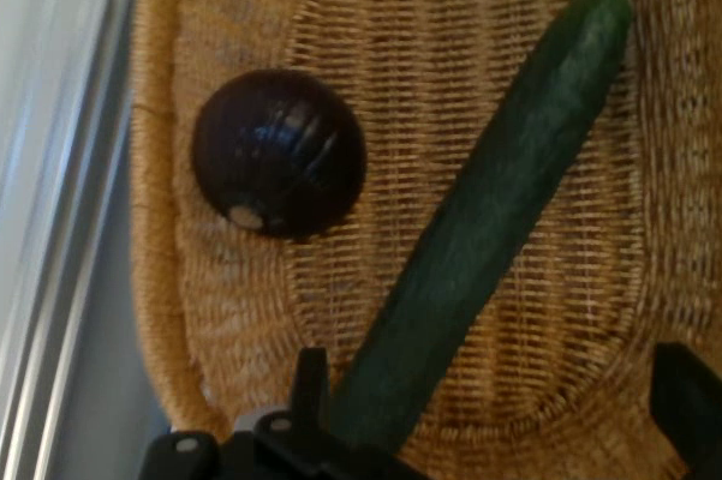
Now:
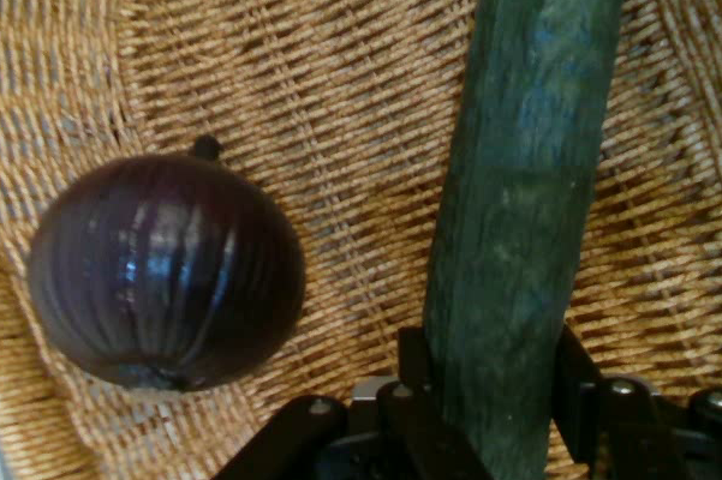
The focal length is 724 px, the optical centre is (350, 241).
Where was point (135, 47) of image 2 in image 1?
[303, 16]
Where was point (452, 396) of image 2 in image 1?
[433, 260]
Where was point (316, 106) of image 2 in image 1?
[407, 89]
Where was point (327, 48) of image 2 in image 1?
[427, 56]
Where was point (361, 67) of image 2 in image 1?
[444, 74]
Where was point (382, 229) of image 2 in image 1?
[420, 182]
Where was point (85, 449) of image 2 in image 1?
[177, 249]
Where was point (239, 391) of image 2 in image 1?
[281, 263]
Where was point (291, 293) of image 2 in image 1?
[352, 189]
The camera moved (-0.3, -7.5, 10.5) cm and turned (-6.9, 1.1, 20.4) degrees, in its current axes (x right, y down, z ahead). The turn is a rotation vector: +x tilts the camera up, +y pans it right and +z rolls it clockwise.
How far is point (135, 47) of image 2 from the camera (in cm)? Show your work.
Match in image 1: (303, 16)
Lens distortion: small
Corrected for the turn = (303, 16) rotated by (6.9, -1.1, -20.4) degrees = (192, -48)
Disparity in y = -48 - 47 = -95 px
Pixels from centre = -48 - 241 = -289 px
Depth = (focal length · move down - pixels from centre · move ahead) / disparity = (724 · (-7.5) - (-289) · 10.5) / (-95) = (-5430 - (-3034.5)) / (-95) = -2395.5 / (-95) = 25.2 cm
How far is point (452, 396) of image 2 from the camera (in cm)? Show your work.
Match in image 1: (433, 260)
Lens distortion: small
Corrected for the turn = (433, 260) rotated by (6.9, -1.1, -20.4) degrees = (406, 147)
Disparity in y = 147 - 396 = -249 px
Pixels from centre = 147 - 241 = -94 px
Depth = (focal length · move down - pixels from centre · move ahead) / disparity = (724 · (-7.5) - (-94) · 10.5) / (-249) = (-5430 - (-987)) / (-249) = -4443 / (-249) = 17.8 cm
